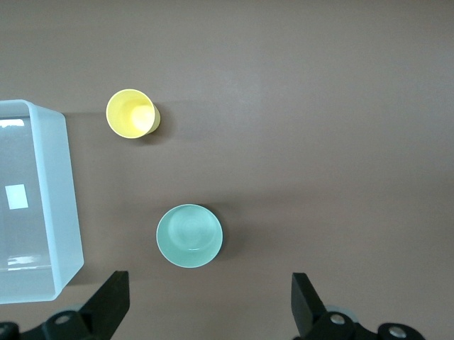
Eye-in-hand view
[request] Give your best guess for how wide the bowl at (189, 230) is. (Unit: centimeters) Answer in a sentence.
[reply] The estimated width of the bowl at (189, 230) is 12.3cm.
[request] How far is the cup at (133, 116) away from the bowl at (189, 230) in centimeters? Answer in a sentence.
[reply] The segment joining the cup at (133, 116) and the bowl at (189, 230) has a length of 24.4cm.
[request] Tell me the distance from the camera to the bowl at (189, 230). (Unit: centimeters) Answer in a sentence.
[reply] From the viewpoint of this photo, the bowl at (189, 230) is 54.6cm away.
